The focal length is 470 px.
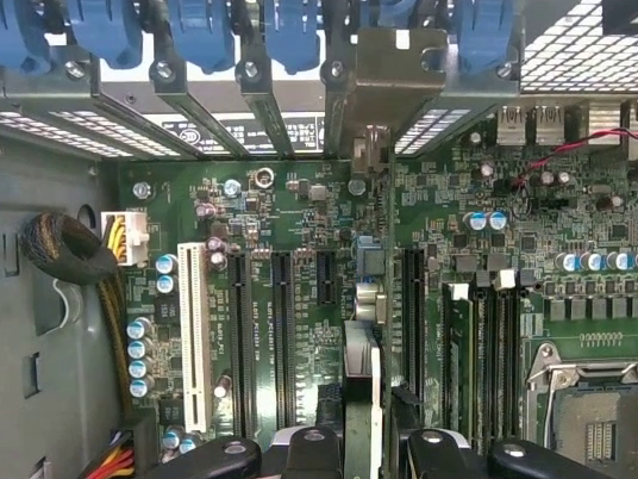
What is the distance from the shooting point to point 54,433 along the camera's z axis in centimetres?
17.7

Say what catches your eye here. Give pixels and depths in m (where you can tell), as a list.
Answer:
- green motherboard (283, 212): 0.223 m
- gpu (363, 379)
- processor socket (599, 416): 0.223 m

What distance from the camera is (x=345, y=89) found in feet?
0.38

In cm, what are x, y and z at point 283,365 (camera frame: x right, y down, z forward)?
(-1.7, 6.0, 22.4)

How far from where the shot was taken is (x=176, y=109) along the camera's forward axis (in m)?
0.13

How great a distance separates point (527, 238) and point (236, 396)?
15.9 cm

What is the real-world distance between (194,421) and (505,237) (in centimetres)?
16.9

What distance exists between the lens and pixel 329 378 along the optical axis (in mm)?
225

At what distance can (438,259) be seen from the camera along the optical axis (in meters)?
0.22

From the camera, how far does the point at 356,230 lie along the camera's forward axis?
0.22 meters

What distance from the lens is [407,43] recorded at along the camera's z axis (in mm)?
105

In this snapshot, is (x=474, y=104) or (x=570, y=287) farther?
(x=570, y=287)

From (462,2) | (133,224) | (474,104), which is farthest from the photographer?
(133,224)

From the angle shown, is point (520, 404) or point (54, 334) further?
point (520, 404)

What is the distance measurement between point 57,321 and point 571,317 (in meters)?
0.23

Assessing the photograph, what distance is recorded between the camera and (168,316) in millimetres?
222

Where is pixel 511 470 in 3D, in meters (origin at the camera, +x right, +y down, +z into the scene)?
(0.038, 0.045, 0.088)

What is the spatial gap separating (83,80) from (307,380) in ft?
0.53
